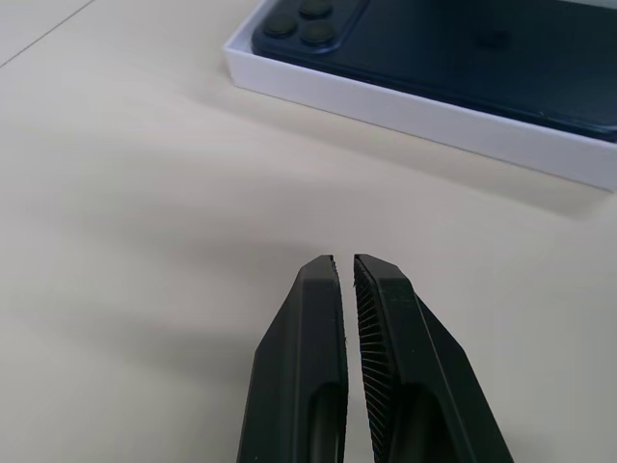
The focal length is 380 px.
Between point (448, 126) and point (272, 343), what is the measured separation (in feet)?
0.40

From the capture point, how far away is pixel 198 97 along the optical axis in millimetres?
178

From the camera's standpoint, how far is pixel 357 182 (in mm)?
149

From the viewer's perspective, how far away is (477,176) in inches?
5.89

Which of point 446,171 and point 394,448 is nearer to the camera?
point 394,448

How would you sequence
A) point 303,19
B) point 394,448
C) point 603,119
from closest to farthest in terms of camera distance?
point 394,448 → point 603,119 → point 303,19

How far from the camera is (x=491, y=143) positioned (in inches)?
5.79

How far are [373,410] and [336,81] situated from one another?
0.13 metres

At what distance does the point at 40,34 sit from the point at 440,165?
243mm

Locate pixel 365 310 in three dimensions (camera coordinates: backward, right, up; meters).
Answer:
(-0.079, 0.012, -0.016)

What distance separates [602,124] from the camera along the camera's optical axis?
0.428 ft

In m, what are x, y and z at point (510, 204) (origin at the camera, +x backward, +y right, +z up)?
(-0.144, 0.077, 0.012)

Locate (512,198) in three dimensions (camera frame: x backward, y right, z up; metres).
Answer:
(-0.145, 0.078, 0.015)

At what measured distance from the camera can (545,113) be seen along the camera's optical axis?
13.4 cm

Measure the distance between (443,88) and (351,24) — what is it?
52mm

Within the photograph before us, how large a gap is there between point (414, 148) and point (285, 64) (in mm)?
64

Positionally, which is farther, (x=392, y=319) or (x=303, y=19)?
(x=303, y=19)

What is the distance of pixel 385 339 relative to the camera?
0.07m

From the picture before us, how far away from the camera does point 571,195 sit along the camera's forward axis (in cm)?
14.4

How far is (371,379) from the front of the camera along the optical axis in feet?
0.23

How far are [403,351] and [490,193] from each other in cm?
10.6

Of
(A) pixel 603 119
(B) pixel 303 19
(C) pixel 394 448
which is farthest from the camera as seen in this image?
(B) pixel 303 19

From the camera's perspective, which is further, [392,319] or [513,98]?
[513,98]
